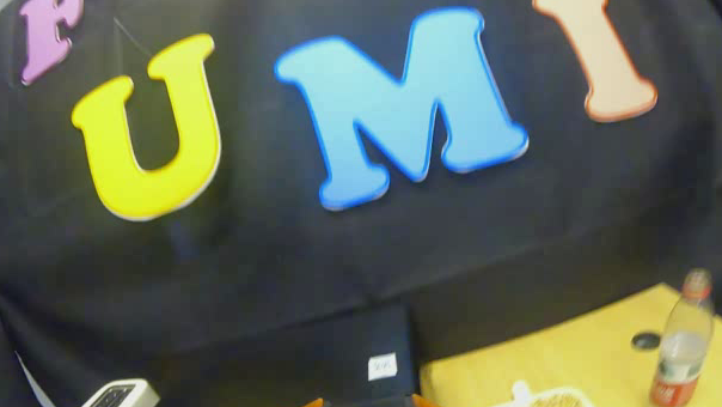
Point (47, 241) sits 58.9 centimeters from the camera.
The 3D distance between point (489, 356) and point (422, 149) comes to 42.6 centimeters.
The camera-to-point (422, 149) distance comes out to 58.6 centimeters.
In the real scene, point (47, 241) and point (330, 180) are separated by 60.8 centimeters, point to point.
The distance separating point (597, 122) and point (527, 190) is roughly 19.9 centimeters.
